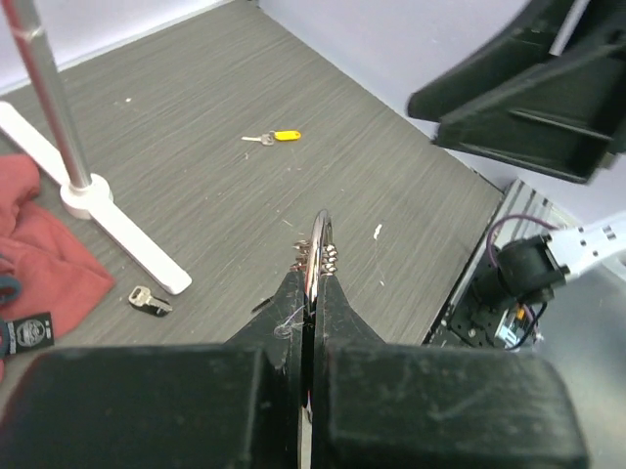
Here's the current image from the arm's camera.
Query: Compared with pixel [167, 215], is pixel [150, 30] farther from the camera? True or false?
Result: True
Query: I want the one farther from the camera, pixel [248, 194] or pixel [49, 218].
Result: pixel [248, 194]
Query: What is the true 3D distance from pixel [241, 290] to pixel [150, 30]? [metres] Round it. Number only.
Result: 0.53
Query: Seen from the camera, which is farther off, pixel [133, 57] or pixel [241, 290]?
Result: pixel [133, 57]
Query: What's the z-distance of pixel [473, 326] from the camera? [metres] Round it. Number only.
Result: 0.59
